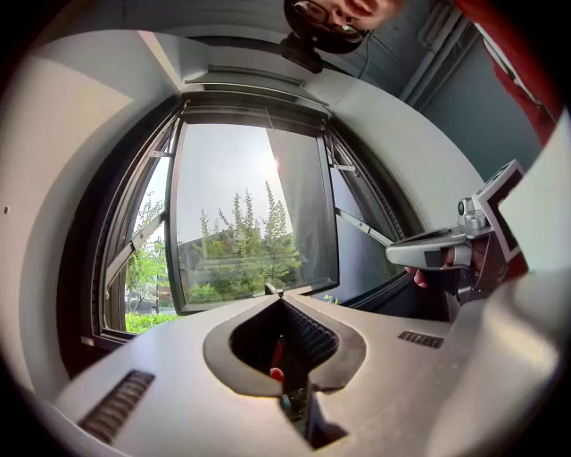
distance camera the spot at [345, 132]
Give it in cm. Looks like 51 cm.
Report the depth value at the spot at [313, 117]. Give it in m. Somewhere near 0.55 m.
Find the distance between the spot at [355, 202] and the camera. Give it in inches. Its depth is about 20 in.
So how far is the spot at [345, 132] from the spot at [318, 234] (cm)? approx 49 cm
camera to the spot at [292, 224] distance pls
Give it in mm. Depth: 575 mm.
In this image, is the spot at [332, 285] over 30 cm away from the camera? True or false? True.
